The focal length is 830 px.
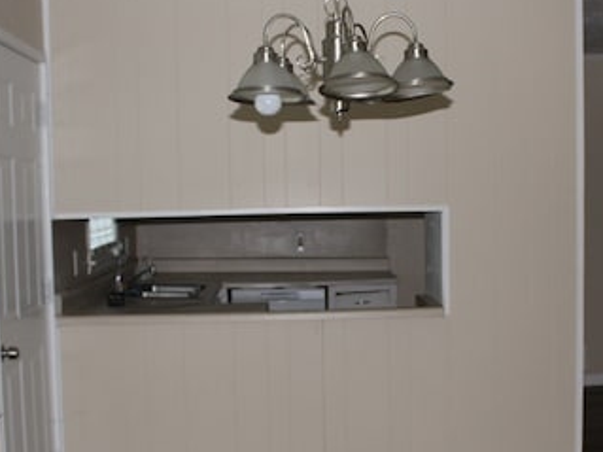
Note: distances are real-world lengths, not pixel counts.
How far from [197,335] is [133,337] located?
318 millimetres

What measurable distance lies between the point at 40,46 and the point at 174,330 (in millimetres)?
1517

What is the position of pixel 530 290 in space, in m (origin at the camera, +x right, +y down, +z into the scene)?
(1.19, 0.33, 4.18)

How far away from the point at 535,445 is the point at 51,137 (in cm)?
291

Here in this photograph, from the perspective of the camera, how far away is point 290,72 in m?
2.41

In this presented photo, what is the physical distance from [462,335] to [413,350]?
0.27m

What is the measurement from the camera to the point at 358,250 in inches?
251

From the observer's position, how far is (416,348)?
419 centimetres

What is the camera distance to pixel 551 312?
165 inches

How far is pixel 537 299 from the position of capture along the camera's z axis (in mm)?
4183

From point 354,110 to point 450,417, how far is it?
5.39 feet

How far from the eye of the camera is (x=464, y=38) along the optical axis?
4.16m

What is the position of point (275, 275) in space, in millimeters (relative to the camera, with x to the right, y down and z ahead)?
(-193, 375, 6300)

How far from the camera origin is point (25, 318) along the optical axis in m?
3.82

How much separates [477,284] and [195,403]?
5.10ft

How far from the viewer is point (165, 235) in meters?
6.47

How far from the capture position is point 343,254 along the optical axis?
6.37m

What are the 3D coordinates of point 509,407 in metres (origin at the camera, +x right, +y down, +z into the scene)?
(1.08, 0.94, 4.18)
